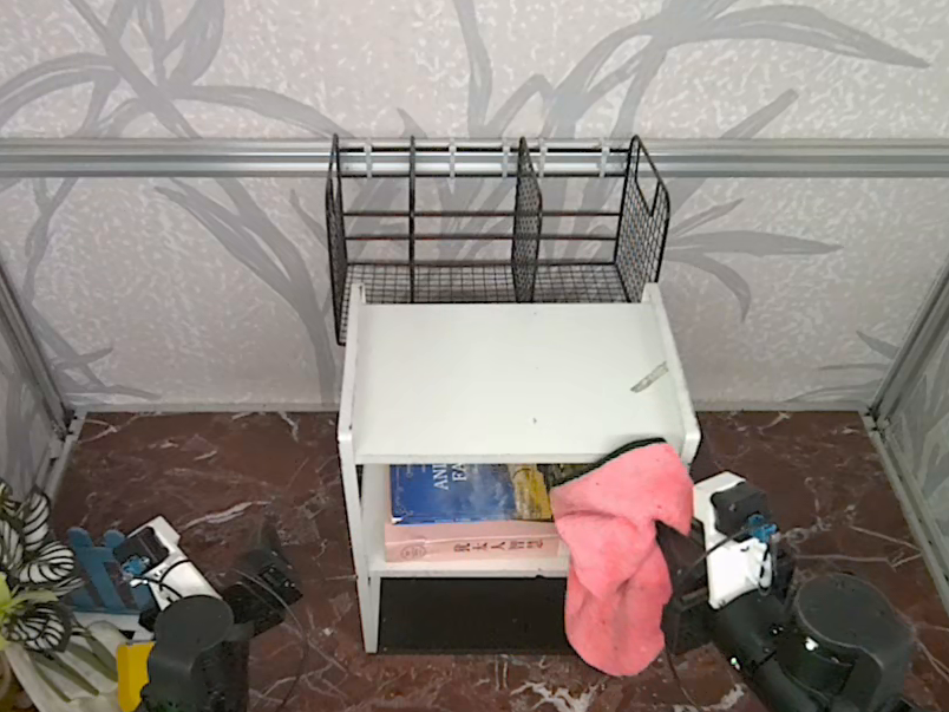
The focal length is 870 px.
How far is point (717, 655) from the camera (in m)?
0.645
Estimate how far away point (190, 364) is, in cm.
121.8
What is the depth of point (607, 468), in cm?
70.8
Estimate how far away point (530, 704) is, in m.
0.955
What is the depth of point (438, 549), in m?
0.845
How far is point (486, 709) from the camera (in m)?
0.951
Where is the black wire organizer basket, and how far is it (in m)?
(588, 215), 1.048 m
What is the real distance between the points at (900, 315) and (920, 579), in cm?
35.6
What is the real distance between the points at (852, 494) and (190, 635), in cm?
89.8
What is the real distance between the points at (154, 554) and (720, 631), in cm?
44.8
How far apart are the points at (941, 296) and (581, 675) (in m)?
0.670
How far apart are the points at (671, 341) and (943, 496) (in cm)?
62.1
